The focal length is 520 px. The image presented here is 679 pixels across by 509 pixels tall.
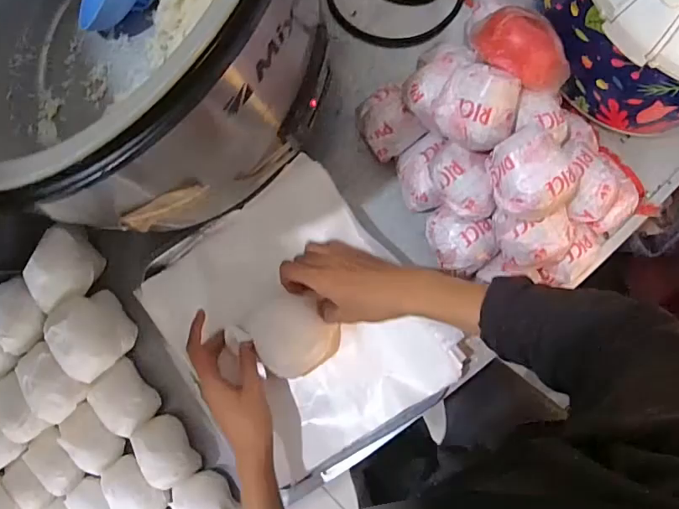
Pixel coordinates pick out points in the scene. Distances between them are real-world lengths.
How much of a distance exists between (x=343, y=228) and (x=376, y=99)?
0.14 m

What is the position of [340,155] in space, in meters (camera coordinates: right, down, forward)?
(0.001, -0.111, 0.575)

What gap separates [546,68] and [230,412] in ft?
1.49

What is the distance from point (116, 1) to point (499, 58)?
38.1 cm

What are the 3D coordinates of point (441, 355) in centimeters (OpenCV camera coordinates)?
(10.3, 10.6, 52.3)

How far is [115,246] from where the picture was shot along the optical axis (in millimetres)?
586

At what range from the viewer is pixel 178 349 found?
22.19 inches

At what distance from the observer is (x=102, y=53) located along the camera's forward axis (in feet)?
1.57

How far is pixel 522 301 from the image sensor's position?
0.42 meters

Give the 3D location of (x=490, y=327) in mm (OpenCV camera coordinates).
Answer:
(127, 64, 425)

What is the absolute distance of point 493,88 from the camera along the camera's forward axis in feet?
1.36

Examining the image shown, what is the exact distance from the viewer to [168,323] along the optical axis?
56.3 centimetres

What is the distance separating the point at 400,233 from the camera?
1.824ft

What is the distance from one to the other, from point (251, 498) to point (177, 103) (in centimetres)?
37.4

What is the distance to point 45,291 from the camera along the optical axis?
50.8 cm

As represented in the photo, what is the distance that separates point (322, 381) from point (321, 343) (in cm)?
5.2

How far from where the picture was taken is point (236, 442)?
487mm
